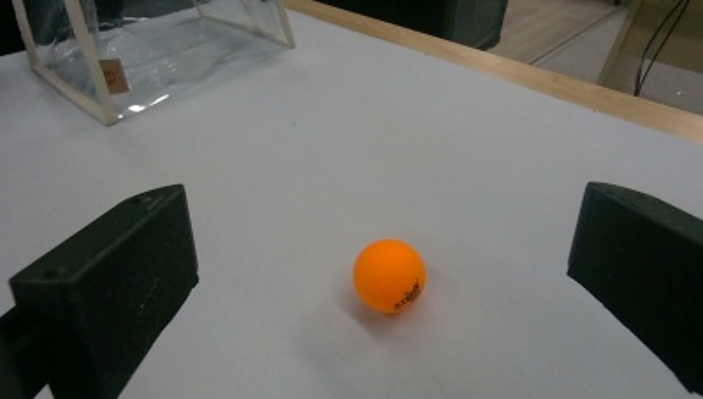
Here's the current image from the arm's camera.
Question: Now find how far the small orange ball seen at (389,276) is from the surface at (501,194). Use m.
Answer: 0.135

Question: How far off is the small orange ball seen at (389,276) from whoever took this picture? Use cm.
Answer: 19.5

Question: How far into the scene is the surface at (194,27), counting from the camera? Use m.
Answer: 0.546

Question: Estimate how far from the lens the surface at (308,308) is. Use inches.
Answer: 8.6

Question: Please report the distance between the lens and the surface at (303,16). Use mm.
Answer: 568

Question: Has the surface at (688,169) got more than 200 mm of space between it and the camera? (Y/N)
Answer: Y.

